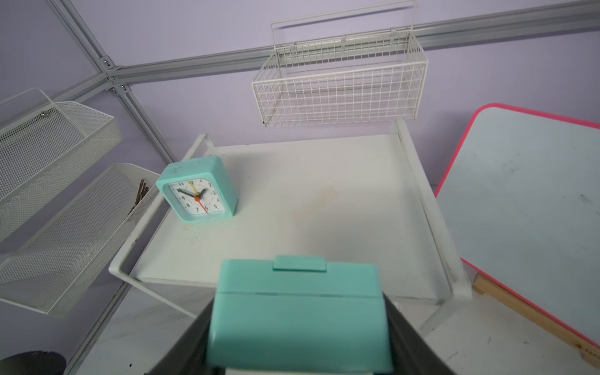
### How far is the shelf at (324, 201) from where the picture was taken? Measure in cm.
23.1 centimeters

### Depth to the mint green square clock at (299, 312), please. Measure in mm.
66 millimeters

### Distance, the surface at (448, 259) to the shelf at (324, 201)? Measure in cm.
11.8 centimeters

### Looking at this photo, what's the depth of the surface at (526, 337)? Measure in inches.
14.9 inches

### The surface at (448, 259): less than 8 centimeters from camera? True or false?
false

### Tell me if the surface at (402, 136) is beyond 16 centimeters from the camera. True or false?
true

